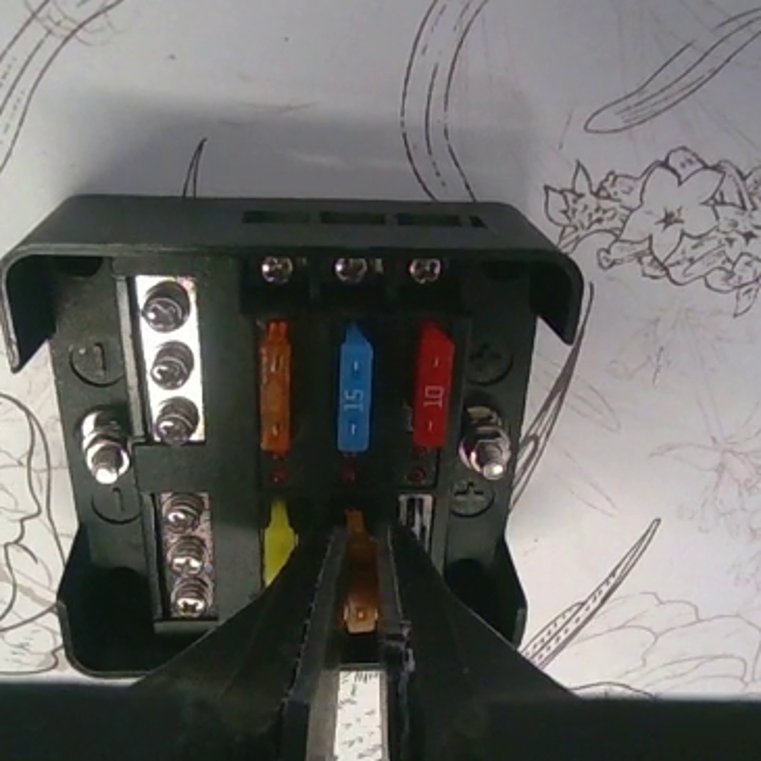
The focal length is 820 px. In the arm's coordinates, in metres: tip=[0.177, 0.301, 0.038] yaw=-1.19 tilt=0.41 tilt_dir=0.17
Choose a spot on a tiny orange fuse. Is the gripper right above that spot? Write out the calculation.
Tiny orange fuse: at (276, 357)
Where the gripper would land: (338, 545)
Error right in the picture ≈ -0.009 m
Error up in the picture ≈ 0.037 m
Picture right, in the arm's axes = (cos(yaw), sin(yaw)) = (cos(-1.19), sin(-1.19)) = (0.372, -0.928)
Picture up, in the arm's axes = (-sin(yaw), cos(yaw)) = (0.928, 0.372)
Move = error right × picture right + error up × picture up = -0.009 × (0.372, -0.928) + 0.037 × (0.928, 0.372) = (0.031, 0.022) m
Target = tip + move = (0.177, 0.301) + (0.031, 0.022) = (0.208, 0.323) m
Distance to move = √(0.031² + 0.022²) = 0.038 m
Lined up (within 0.02 m)? 0.038 ≥ 0.02, so no
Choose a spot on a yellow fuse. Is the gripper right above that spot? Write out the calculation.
Yellow fuse: at (276, 541)
Where the gripper would land: (338, 545)
Error right in the picture ≈ -0.011 m
Error up in the picture ≈ 0.001 m
Picture right, in the arm's axes = (cos(yaw), sin(yaw)) = (cos(-1.19), sin(-1.19)) = (0.372, -0.928)
Picture up, in the arm's axes = (-sin(yaw), cos(yaw)) = (0.928, 0.372)
Move = error right × picture right + error up × picture up = -0.011 × (0.372, -0.928) + 0.001 × (0.928, 0.372) = (-0.003, 0.011) m
Target = tip + move = (0.177, 0.301) + (-0.003, 0.011) = (0.174, 0.312) m
Distance to move = √((-0.003)² + 0.011²) = 0.011 m
Lined up (within 0.02 m)? 0.011 < 0.02, so yes
